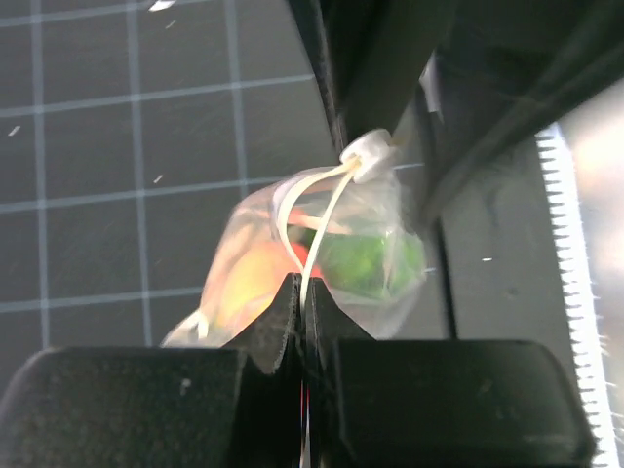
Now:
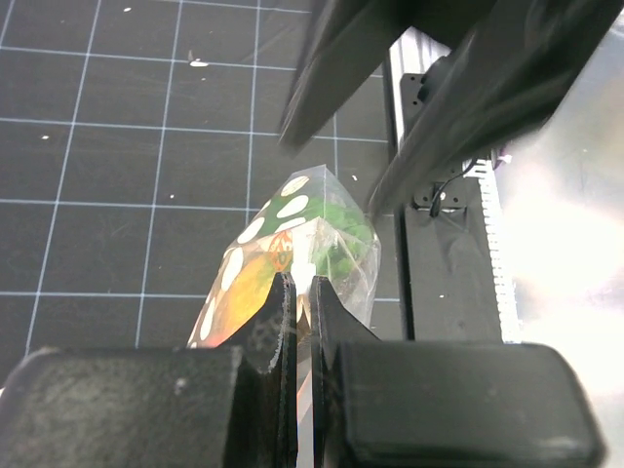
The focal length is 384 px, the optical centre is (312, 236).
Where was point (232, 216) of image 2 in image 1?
[228, 193]
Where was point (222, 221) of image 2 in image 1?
[218, 201]
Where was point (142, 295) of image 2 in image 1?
[146, 294]
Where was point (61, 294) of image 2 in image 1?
[66, 302]
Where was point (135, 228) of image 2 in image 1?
[125, 221]
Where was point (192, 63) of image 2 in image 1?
[153, 7]
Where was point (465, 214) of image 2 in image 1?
[515, 149]
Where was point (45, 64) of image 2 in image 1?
out of view
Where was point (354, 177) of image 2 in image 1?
hidden
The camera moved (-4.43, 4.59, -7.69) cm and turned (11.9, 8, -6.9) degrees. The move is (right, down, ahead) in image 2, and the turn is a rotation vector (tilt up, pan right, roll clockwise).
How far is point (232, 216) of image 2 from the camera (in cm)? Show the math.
Match in image 1: (228, 193)
Lens distortion: small
Corrected for the turn = (228, 193) rotated by (-11.9, -8, 6.9) degrees = (171, 259)
Disparity in x = 171 - 232 = -61 px
Pixels from centre = 171 - 312 = -141 px
Depth = (focal length * move right - pixels from centre * move ahead) / disparity = (384 * (-4.43) - (-141) * (-7.69)) / (-61) = (-1701.12 - 1084.29) / (-61) = -2785.41 / (-61) = 45.7 cm
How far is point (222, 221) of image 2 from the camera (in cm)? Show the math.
Match in image 1: (218, 201)
Lens distortion: small
Corrected for the turn = (218, 201) rotated by (-11.9, -8, 6.9) degrees = (159, 266)
Disparity in x = 159 - 222 = -63 px
Pixels from centre = 159 - 312 = -153 px
Depth = (focal length * move right - pixels from centre * move ahead) / disparity = (384 * (-4.43) - (-153) * (-7.69)) / (-63) = (-1701.12 - 1176.57) / (-63) = -2877.69 / (-63) = 45.7 cm
